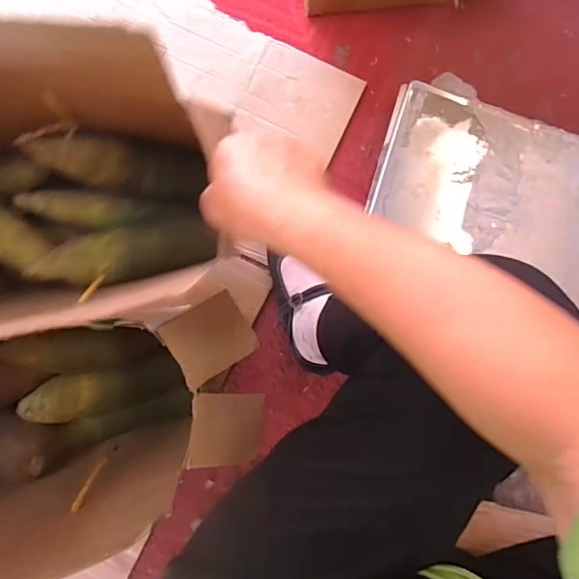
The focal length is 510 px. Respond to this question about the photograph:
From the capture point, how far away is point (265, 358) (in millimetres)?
734

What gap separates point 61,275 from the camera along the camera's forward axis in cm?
50.5

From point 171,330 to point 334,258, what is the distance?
24.8 centimetres

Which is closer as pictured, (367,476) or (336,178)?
(367,476)

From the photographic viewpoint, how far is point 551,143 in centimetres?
62.7

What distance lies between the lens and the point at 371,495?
36.3 centimetres

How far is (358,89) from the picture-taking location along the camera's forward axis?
0.71m

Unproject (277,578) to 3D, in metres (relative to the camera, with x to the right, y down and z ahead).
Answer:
(-0.007, 0.192, 0.366)

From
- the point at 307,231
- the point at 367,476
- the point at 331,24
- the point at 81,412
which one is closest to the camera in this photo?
the point at 307,231

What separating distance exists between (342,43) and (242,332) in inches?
19.13

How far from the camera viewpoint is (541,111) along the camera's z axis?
28.39 inches

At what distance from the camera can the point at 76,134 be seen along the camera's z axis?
472mm

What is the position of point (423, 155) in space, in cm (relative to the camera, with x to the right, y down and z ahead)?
(17.3, -17.5, 62.8)

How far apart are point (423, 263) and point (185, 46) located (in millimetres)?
610

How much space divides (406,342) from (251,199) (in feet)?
0.42

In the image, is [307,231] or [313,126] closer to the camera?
[307,231]

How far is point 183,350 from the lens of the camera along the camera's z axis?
1.566 feet

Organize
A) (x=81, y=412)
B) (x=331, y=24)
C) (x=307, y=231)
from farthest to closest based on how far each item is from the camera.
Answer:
1. (x=331, y=24)
2. (x=81, y=412)
3. (x=307, y=231)

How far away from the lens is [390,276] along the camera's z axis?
257 millimetres

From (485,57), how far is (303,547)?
2.265 ft

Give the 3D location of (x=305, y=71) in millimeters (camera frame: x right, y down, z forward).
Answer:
(25, -323, 709)

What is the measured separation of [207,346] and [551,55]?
2.198ft
